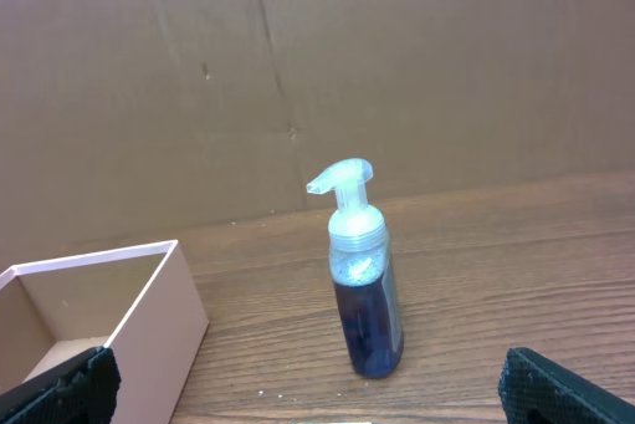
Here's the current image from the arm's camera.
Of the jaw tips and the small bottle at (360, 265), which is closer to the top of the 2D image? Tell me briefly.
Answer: The small bottle at (360, 265) is closer to the top edge than the jaw tips.
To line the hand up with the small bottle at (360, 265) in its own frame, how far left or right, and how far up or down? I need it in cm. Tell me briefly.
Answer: You'd move 3.9 cm right and 7.3 cm down.
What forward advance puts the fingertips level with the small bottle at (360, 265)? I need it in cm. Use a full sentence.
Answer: Projected onto the approach axis, the distance from the fingertips to the small bottle at (360, 265) comes to 17.3 cm.
